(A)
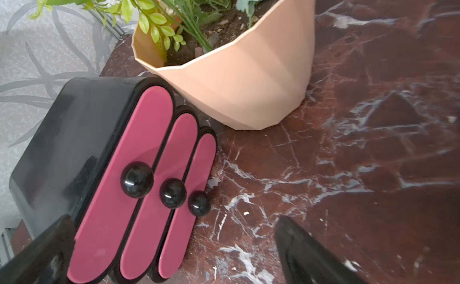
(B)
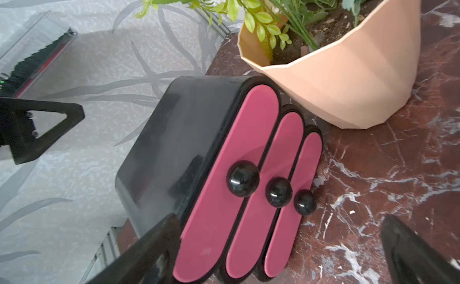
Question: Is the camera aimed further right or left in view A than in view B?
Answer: right

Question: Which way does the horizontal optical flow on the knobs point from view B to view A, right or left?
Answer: left

